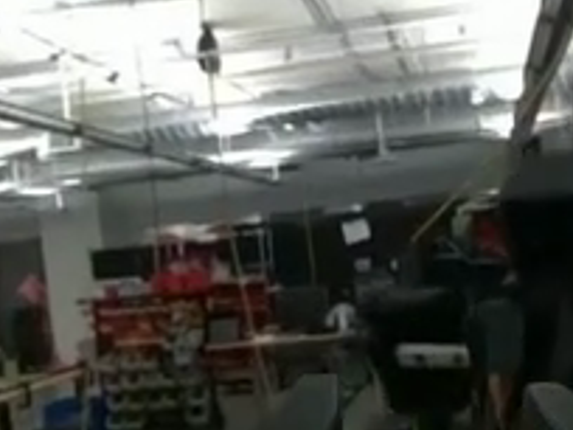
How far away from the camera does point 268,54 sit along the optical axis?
225.32 inches

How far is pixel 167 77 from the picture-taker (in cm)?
575.2

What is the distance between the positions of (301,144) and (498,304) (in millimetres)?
5378

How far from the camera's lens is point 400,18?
5.385m

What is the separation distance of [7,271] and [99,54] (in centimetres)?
143.7

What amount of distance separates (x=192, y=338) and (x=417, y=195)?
170.7cm

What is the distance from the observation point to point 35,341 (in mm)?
5611

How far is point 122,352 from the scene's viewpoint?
19.213ft

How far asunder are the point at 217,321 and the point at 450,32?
231.1 cm

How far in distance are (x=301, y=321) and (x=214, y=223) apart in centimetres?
83.8

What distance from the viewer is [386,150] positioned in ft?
19.106

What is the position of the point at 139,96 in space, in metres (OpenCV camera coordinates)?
(-0.906, -0.728, 5.778)

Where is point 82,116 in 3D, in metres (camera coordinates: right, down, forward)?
(-1.255, -0.605, 5.790)

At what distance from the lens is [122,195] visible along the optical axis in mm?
5856

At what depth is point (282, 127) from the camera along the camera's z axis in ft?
18.867

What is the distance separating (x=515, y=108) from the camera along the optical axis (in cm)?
566.5

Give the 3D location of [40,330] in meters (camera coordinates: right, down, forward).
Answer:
(-1.486, 0.706, 5.619)

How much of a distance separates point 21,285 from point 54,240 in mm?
372
